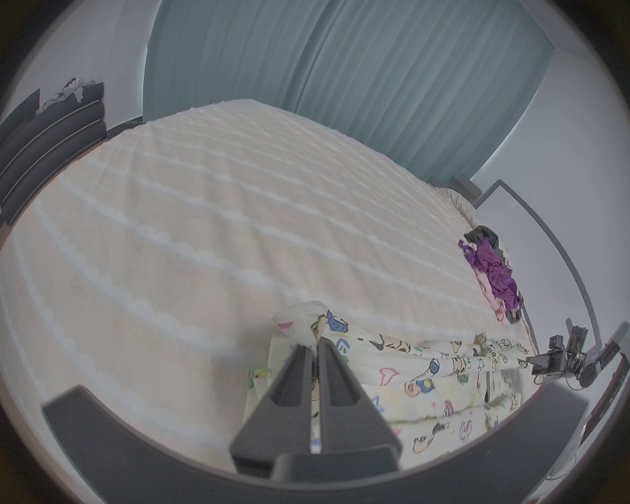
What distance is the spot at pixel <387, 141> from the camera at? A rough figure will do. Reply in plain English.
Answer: In camera coordinates, the spot at pixel <387, 141> has a depth of 1.14 metres.
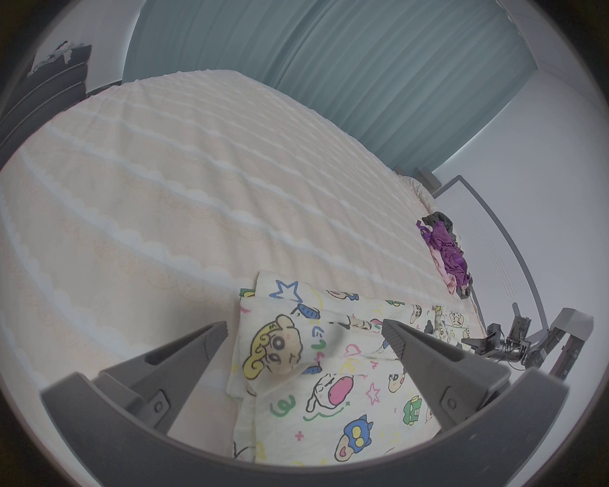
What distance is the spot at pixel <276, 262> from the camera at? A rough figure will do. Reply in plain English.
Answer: In camera coordinates, the spot at pixel <276, 262> has a depth of 0.17 metres.
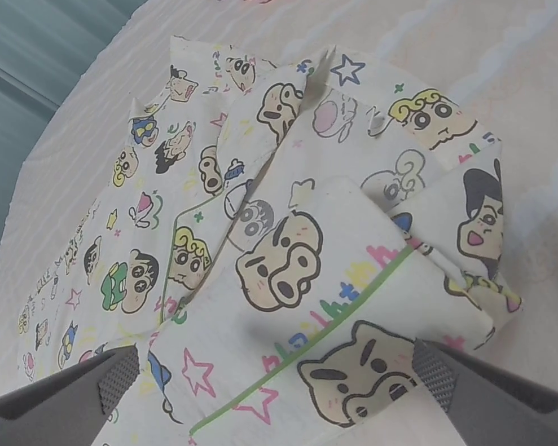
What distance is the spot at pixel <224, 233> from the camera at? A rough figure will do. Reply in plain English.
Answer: In camera coordinates, the spot at pixel <224, 233> has a depth of 0.20 metres.
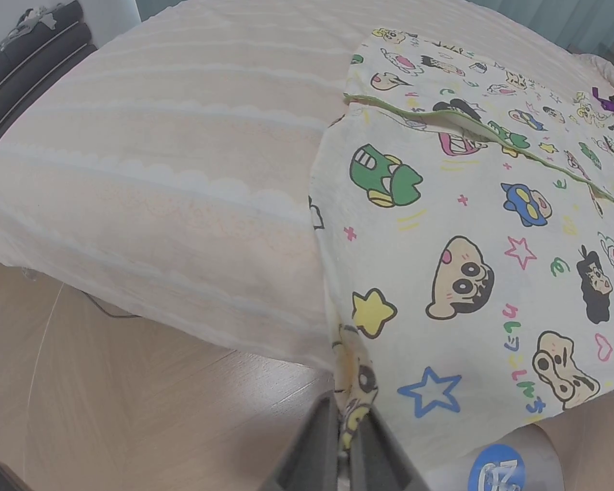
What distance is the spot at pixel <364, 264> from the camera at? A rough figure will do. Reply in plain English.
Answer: In camera coordinates, the spot at pixel <364, 264> has a depth of 0.12 metres.
